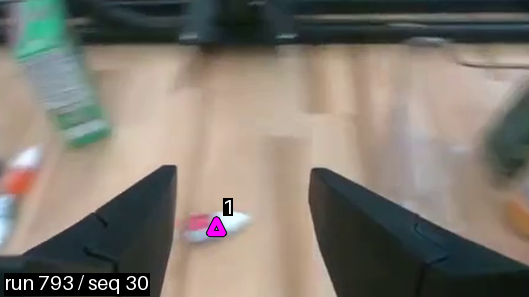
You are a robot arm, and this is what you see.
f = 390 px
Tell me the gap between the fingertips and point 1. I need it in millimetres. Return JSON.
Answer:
{"result_mm": 197}
